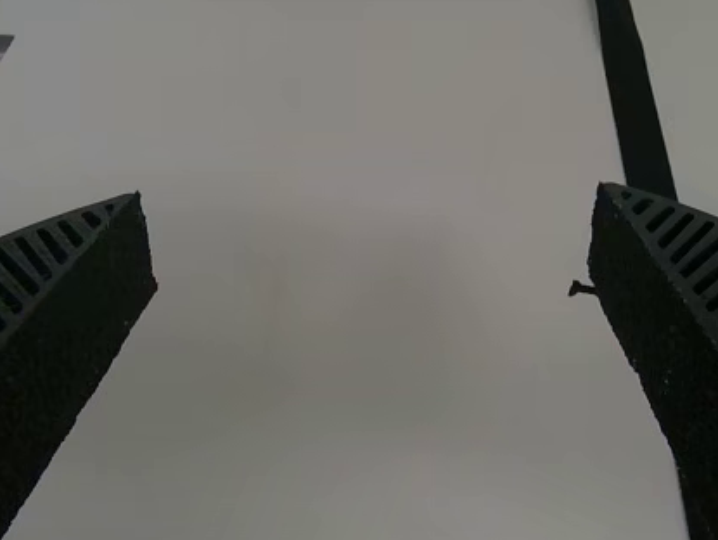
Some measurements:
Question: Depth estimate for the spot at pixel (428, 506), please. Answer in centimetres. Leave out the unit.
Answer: 26.3

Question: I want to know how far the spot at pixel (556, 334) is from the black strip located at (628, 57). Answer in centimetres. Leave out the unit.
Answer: 19.1

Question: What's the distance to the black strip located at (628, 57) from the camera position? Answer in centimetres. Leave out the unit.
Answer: 38.2

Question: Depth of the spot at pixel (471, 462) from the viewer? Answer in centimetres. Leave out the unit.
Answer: 27.0

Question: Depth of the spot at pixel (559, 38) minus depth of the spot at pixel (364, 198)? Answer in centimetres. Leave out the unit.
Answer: 5.5

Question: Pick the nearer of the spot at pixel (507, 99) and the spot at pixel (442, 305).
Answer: spot at pixel (442, 305)

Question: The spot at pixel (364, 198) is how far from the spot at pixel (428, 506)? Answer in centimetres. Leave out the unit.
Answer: 14.9

